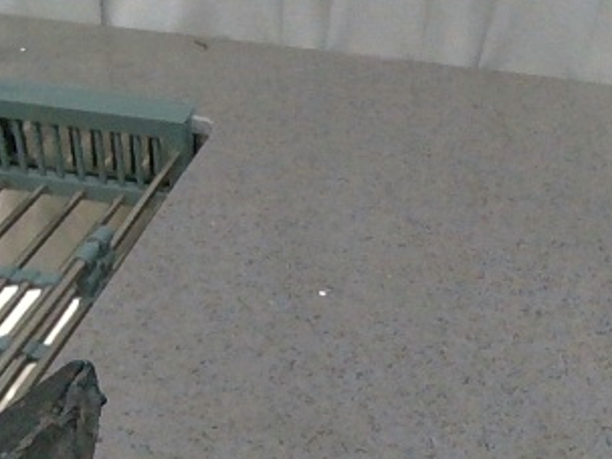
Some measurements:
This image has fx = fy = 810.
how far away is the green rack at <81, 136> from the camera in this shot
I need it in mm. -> 654 mm
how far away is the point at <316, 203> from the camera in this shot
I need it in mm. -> 535 mm
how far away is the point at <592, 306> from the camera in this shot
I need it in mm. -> 446 mm
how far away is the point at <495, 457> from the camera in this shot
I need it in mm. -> 352 mm
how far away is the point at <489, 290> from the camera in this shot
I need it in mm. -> 457 mm
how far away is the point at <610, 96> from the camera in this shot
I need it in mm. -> 694 mm
